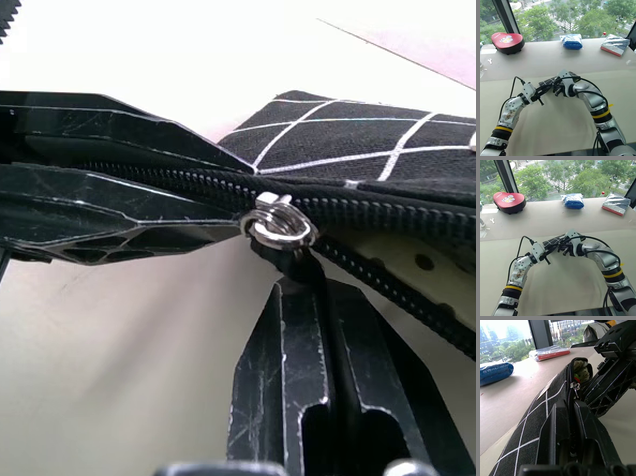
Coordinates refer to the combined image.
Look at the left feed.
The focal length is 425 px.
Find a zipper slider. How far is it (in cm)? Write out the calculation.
Pixel: (278, 225)
Edges: (256, 206), (308, 246)
Span in the image = sqrt((308 - 256)^2 + (246 - 206)^2) = 66 px
True span ≈ 1.2 cm
Distance = focal length * true span / span in the image = 425 * 1.2 / 66 = 7.7 cm
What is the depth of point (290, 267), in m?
0.082
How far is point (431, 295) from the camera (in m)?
0.080
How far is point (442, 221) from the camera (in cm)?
6.3
